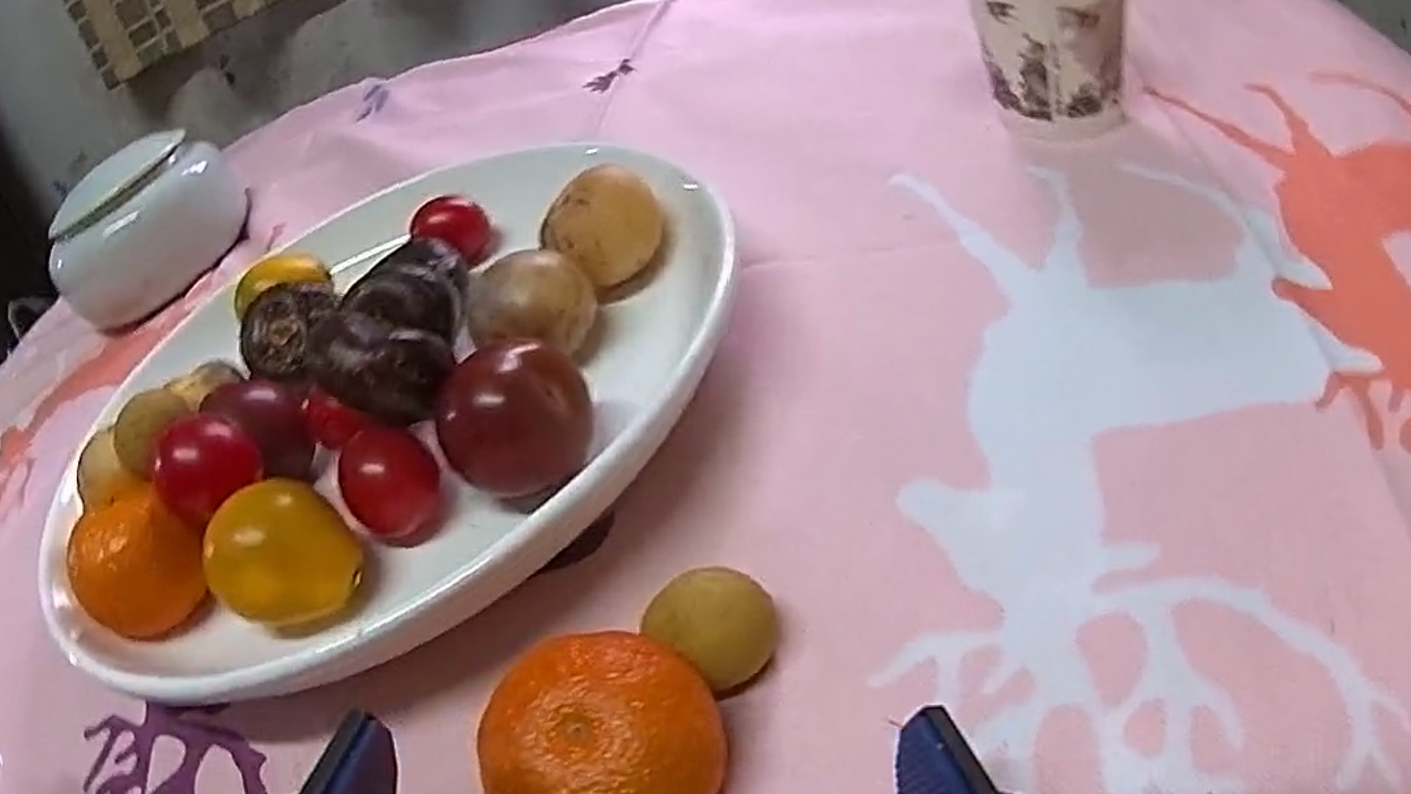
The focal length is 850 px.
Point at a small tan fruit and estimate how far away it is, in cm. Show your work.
Pixel: (712, 615)
Edges: (668, 582), (767, 662)
Size in pixels = sqrt((767 - 668)^2 + (662 - 582)^2) = 127 px
True size ≈ 2.6 cm
Distance from the camera = focal length * true size / size in pixels = 850 * 2.6 / 127 = 17.4 cm
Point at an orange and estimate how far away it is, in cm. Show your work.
Pixel: (597, 732)
Edges: (478, 766), (724, 741)
Size in pixels = sqrt((724 - 478)^2 + (766 - 741)^2) = 247 px
True size ≈ 4.5 cm
Distance from the camera = focal length * true size / size in pixels = 850 * 4.5 / 247 = 15.5 cm
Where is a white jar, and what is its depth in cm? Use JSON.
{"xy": [163, 206], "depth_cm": 41.4}
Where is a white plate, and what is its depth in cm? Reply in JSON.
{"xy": [468, 571], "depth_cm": 16.6}
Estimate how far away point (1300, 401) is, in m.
0.16
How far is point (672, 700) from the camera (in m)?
0.14
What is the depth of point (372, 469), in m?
0.21
